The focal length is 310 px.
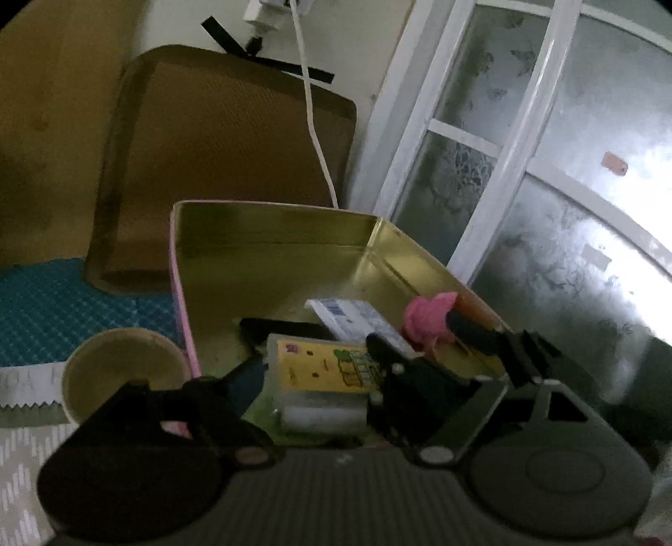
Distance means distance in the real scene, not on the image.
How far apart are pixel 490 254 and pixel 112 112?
20.27 inches

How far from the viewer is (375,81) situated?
1.454ft

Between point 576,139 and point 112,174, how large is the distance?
56.1 centimetres

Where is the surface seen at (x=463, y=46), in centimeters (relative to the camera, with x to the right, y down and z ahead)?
(20.0, -40.0, 37.4)

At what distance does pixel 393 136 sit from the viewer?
0.490 meters

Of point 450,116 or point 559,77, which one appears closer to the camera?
point 559,77

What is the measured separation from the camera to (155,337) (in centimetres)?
16.6

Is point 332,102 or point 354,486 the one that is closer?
point 354,486

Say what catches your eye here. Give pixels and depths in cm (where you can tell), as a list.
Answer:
- frosted glass door (545,168)
- white cable (311,125)
- brown cushion (227,155): 35.0 cm
- paper cup (122,361): 14.3 cm
- gold tin (273,227): 37.8 cm
- yellow-labelled packet (323,371): 18.3 cm

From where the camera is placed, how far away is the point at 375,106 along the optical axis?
0.474m

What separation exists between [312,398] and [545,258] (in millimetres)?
333

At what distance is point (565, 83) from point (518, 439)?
16.72 inches

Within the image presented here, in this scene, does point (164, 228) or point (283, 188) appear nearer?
point (164, 228)

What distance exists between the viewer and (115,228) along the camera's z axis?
1.038 feet

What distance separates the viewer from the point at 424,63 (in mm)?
417

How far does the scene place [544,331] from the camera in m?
0.344

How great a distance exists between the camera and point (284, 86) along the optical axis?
341 mm

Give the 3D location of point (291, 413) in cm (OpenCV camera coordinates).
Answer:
(-2.9, 7.0, 16.4)
